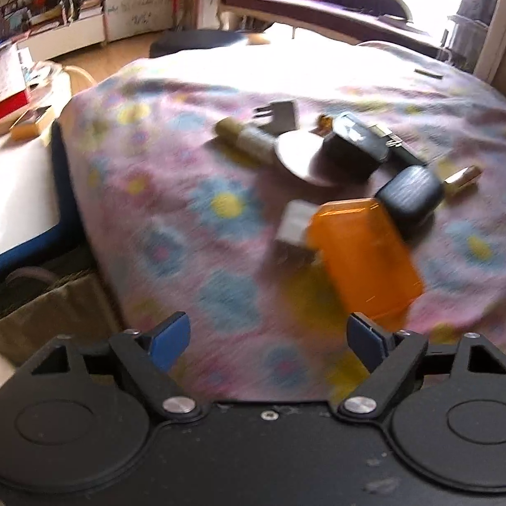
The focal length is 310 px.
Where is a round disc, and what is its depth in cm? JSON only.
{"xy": [305, 158], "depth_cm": 26.4}
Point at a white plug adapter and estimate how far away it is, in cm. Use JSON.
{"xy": [280, 118], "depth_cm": 31.9}
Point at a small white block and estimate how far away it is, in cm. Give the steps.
Position in the image: (295, 227)
Opposite edges: (282, 217), (308, 226)
Span in pixels = sqrt((308 - 282)^2 + (226 - 217)^2) = 28 px
True span ≈ 2.0 cm
Distance from the camera = focal length * true span / span in pixels = 310 * 2.0 / 28 = 22.1 cm
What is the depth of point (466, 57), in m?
0.903
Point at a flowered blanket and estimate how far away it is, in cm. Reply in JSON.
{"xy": [189, 232], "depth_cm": 24.3}
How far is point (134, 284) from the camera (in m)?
0.238
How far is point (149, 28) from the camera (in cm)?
200.9
